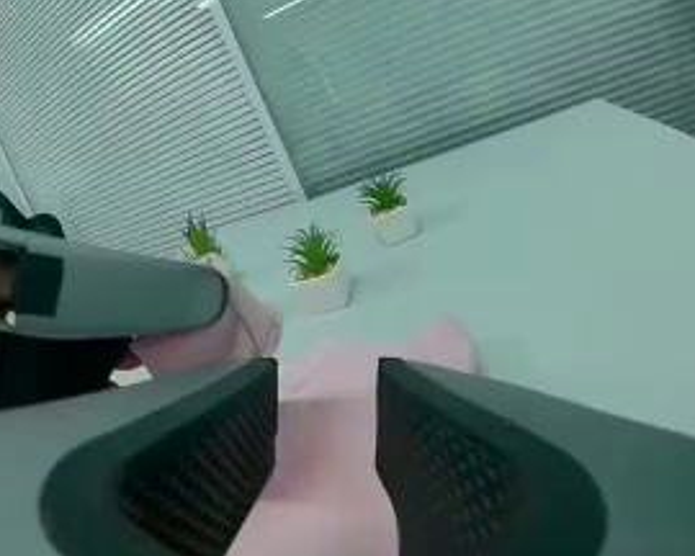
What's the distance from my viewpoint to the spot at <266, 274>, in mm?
587
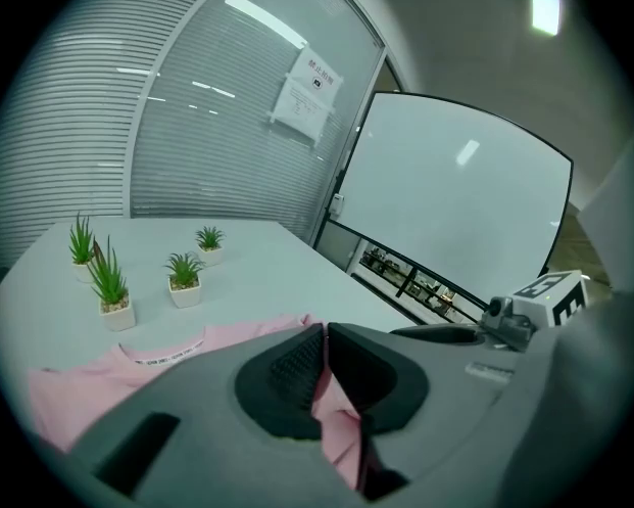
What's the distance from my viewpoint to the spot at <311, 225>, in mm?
1159
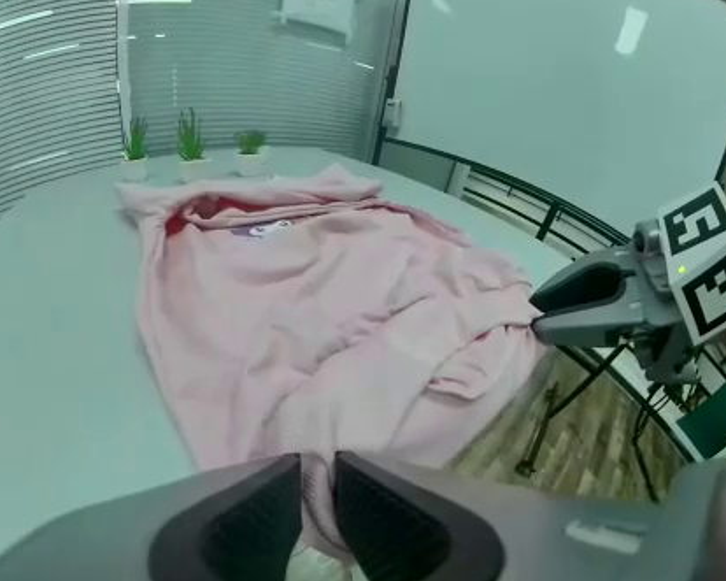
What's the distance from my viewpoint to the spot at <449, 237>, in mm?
358
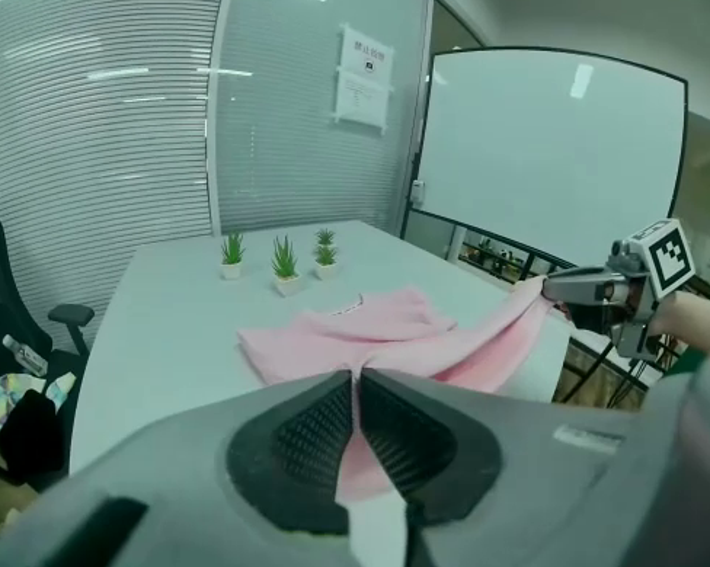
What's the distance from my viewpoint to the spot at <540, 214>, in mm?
748
